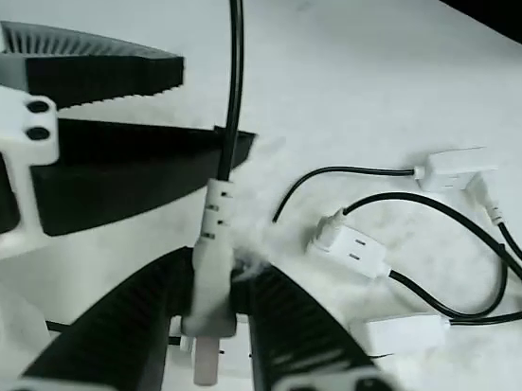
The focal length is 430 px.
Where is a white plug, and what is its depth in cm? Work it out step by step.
Position in the image: (418, 331)
Opposite edges: (398, 317), (402, 352)
Apparent size = √((402 − 398)² + (352 − 317)²) = 35 px
Actual size ≈ 2.0 cm
Depth = focal length × actual size / apparent size = 430 × 2.0 / 35 = 24.6 cm
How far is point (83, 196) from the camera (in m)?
0.102
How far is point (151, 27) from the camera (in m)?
0.414
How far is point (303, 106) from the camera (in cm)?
36.7
